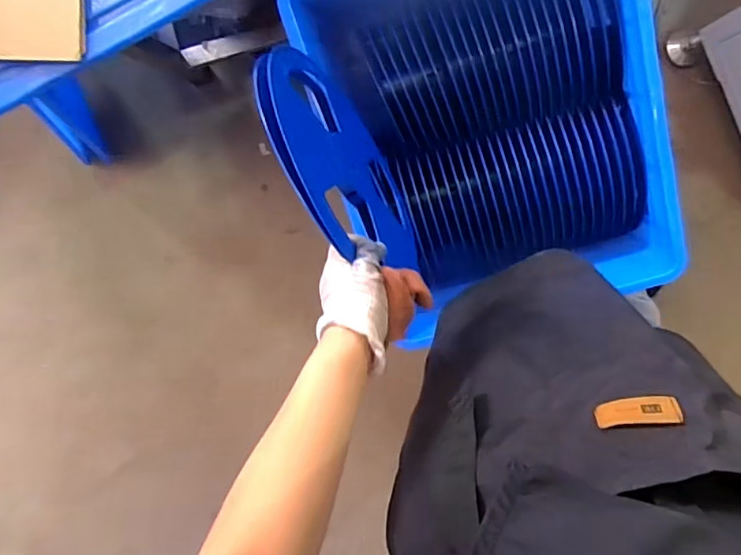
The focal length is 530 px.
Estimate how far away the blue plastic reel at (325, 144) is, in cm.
65.6
